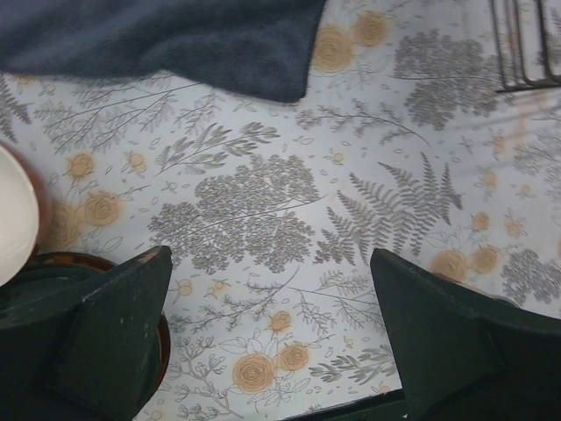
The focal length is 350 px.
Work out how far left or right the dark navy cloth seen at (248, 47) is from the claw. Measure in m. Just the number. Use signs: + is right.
-0.020
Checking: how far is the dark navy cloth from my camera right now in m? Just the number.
0.279
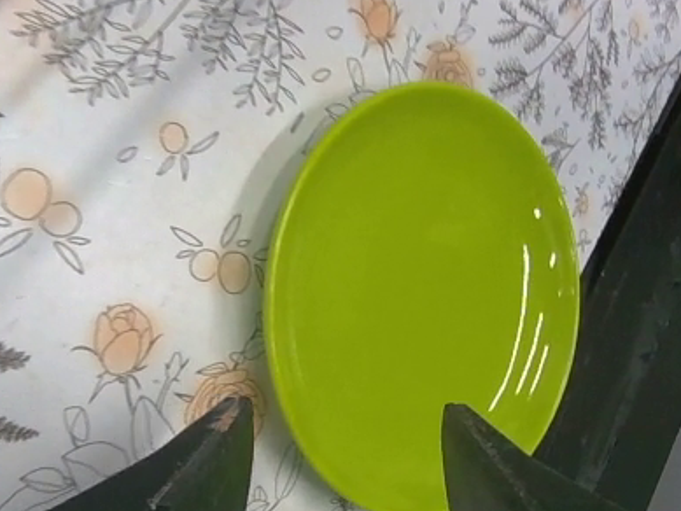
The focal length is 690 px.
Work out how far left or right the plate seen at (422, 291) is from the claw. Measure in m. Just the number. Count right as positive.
0.026
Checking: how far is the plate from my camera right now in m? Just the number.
0.247
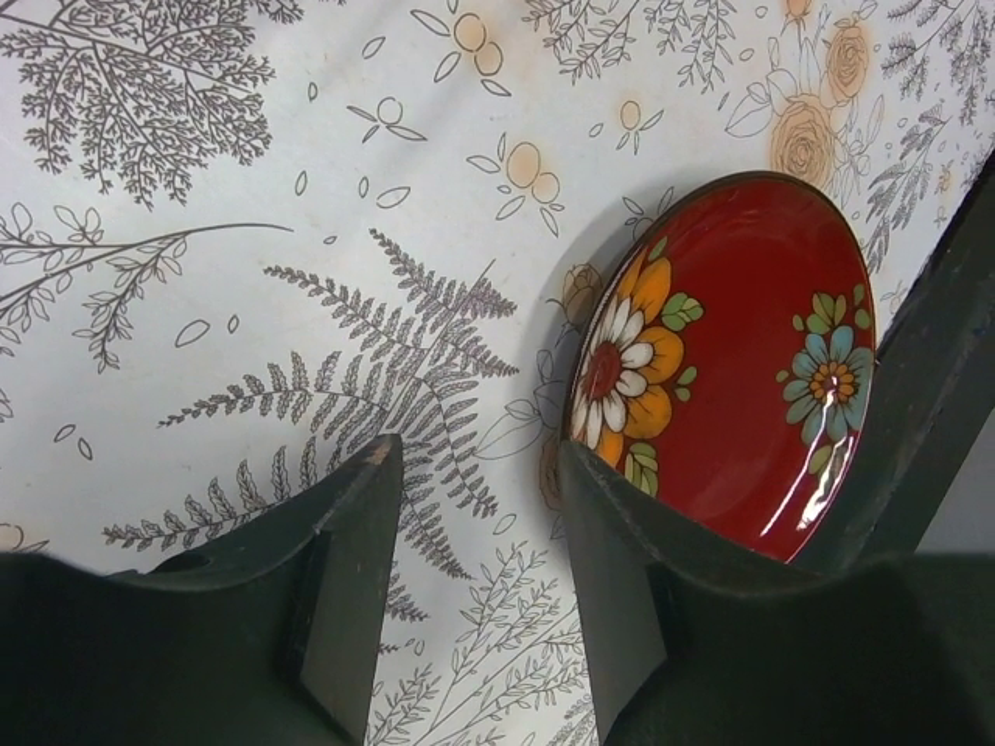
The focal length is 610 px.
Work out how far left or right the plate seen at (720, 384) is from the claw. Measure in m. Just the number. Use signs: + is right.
0.087
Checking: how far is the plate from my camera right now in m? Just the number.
0.224
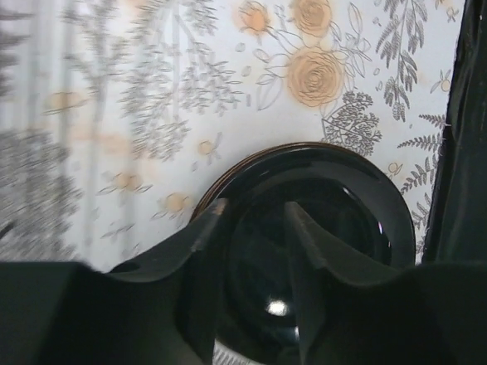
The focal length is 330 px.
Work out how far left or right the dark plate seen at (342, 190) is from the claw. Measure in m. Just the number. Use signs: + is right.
0.054
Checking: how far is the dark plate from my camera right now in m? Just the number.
0.208
